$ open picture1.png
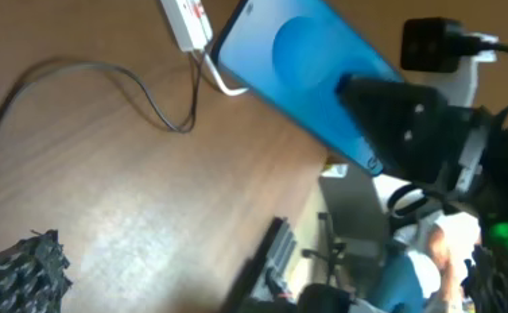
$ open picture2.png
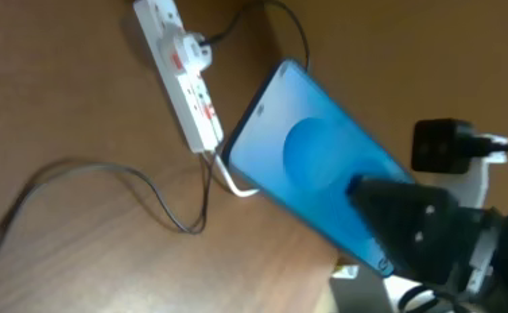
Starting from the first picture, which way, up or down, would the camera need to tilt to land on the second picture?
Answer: up
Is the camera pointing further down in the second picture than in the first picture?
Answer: no
